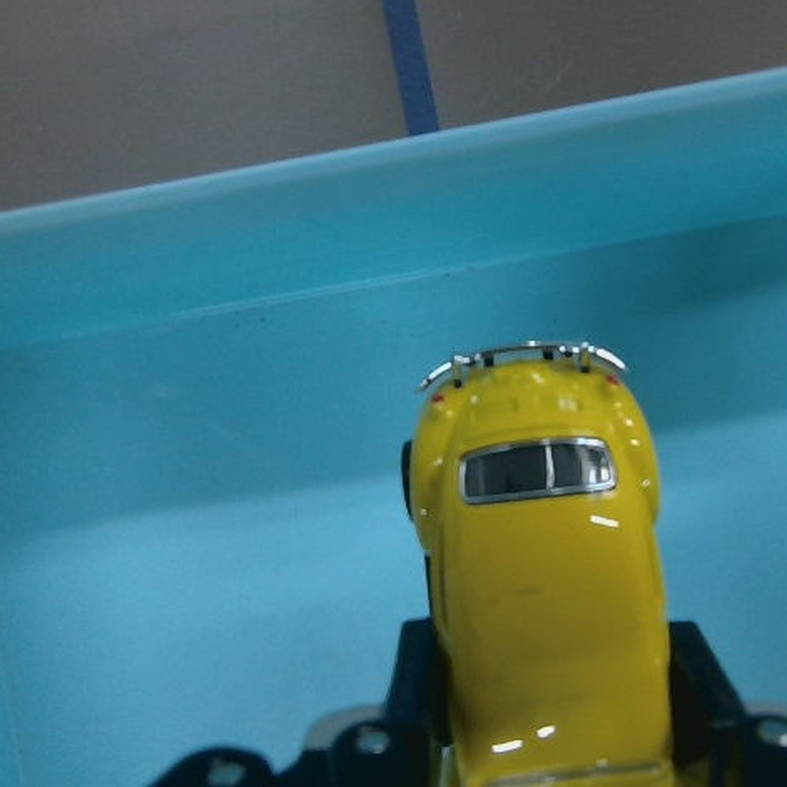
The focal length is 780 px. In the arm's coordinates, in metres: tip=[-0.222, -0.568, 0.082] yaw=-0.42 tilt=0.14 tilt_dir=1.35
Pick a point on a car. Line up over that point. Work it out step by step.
Car: at (532, 482)
Spot straight below the gripper: (550, 665)
Gap right in the picture: about -0.004 m
Gap up in the picture: about 0.041 m
Picture right, in the arm's axes = (cos(yaw), sin(yaw)) = (cos(-0.42), sin(-0.42)) = (0.913, -0.408)
Picture up, in the arm's axes = (-sin(yaw), cos(yaw)) = (0.408, 0.913)
Move = gap right * picture right + gap up * picture up = -0.004 * (0.913, -0.408) + 0.041 * (0.408, 0.913) = (0.013, 0.039) m
Goal = tip + move = (-0.222, -0.568) + (0.013, 0.039) = (-0.209, -0.529) m
Length of the move = sqrt(0.013^2 + 0.039^2) = 0.041 m
Lined up before the move (within 0.02 m)? 0.041 >= 0.02, so no
